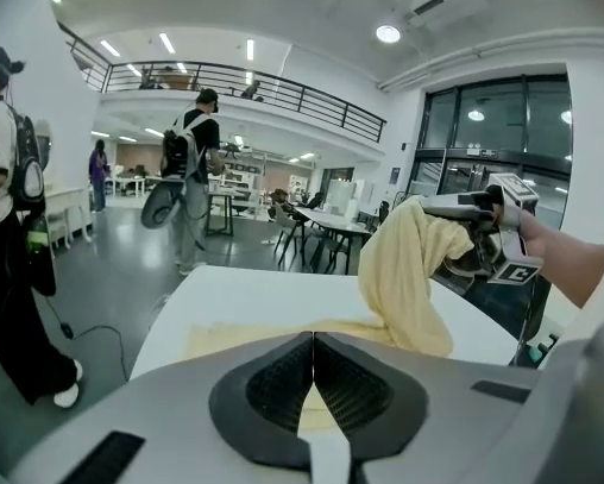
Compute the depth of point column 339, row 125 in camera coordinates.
That's 454.5 cm.
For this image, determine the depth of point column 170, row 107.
Approximately 313.9 cm.
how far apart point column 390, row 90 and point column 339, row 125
Estimated: 228.9 cm.
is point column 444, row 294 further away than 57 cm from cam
Yep
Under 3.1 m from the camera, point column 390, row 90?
Nope
